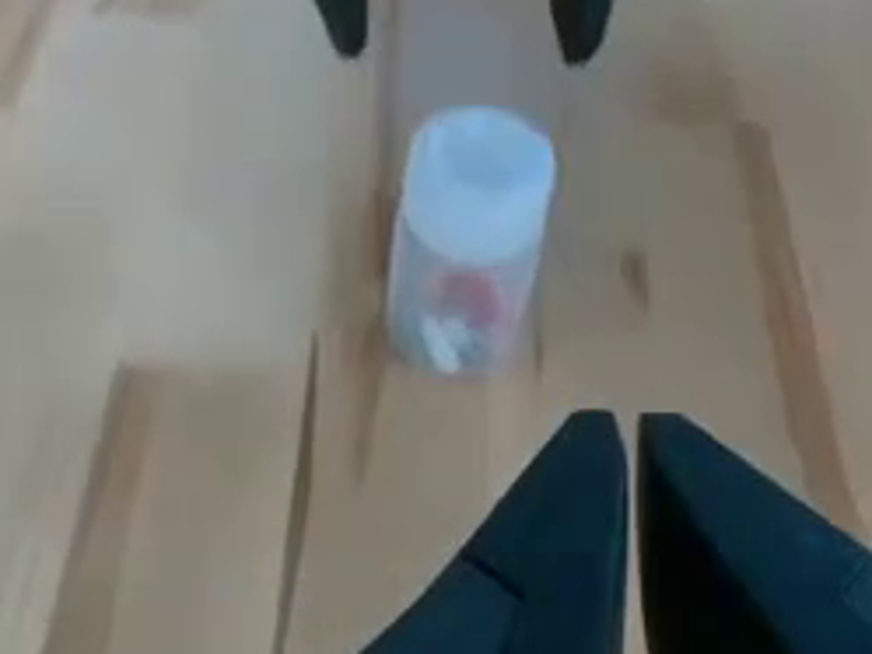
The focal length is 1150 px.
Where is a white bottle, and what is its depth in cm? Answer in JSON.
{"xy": [485, 162], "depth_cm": 24.3}
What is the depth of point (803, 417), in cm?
28.9
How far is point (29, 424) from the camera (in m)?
0.250
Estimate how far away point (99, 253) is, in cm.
28.4
